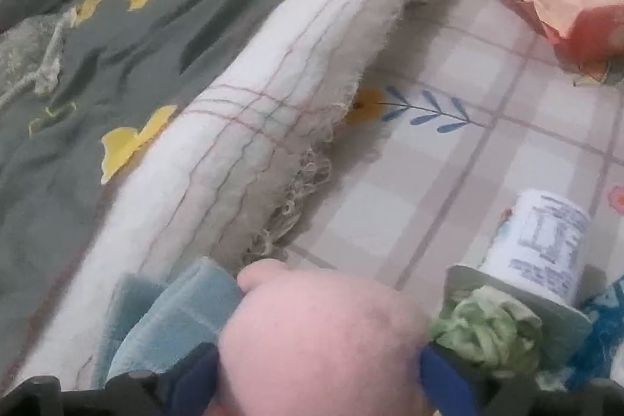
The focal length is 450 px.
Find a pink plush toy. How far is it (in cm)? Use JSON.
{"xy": [318, 386], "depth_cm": 11.0}
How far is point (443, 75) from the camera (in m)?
0.298
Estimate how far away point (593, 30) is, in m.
0.248
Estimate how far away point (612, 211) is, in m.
0.223
